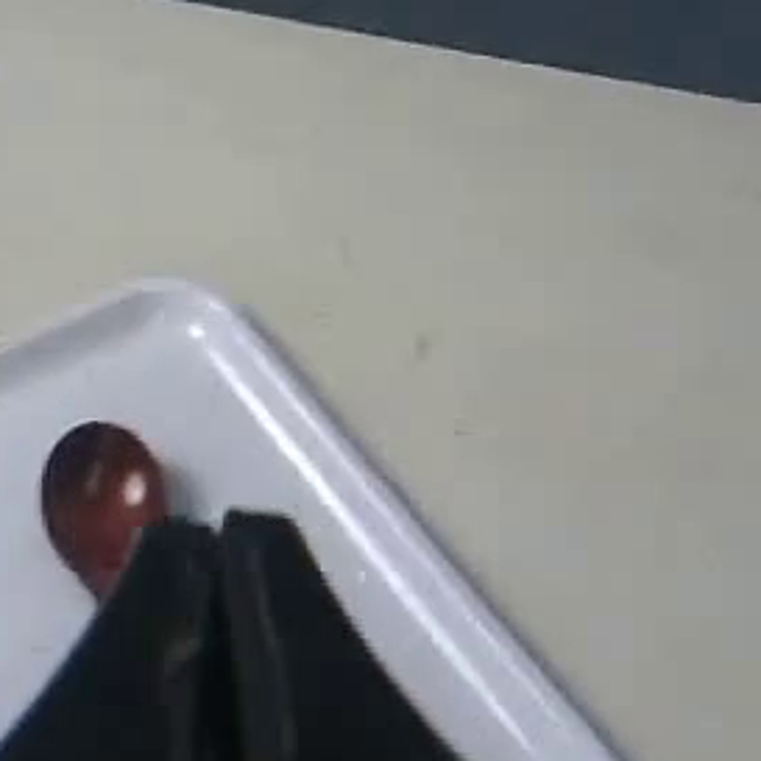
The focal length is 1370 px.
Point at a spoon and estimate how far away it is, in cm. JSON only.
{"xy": [104, 497], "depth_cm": 43.2}
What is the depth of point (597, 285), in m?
0.526
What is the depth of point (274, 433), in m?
0.470
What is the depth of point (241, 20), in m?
0.645
